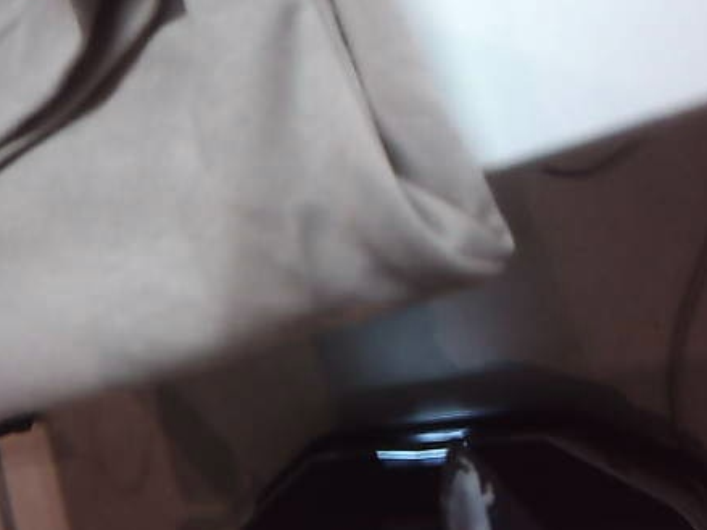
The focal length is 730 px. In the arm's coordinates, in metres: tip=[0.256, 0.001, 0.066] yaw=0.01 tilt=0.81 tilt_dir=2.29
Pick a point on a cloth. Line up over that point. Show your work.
Cloth: pixel (94, 121)
Where the gripper would land: (701, 229)
Offset right in the picture ≈ -0.056 m
Offset up in the picture ≈ 0.048 m
Picture right, in the arm's axes = (cos(yaw), sin(yaw)) = (cos(0.01), sin(0.01)) = (1.000, 0.010)
Picture up, in the arm's axes = (-sin(yaw), cos(yaw)) = (-0.010, 1.000)
Move = offset right · picture right + offset up · picture up = -0.056 · (1.000, 0.010) + 0.048 · (-0.010, 1.000) = (-0.056, 0.047) m
New position = tip + move = (0.256, 0.001) + (-0.056, 0.047) = (0.200, 0.048) m
Length of the move = √((-0.056)² + 0.047²) = 0.073 m
Lined up already (within 0.02 m)? 0.073 ≥ 0.02, so no
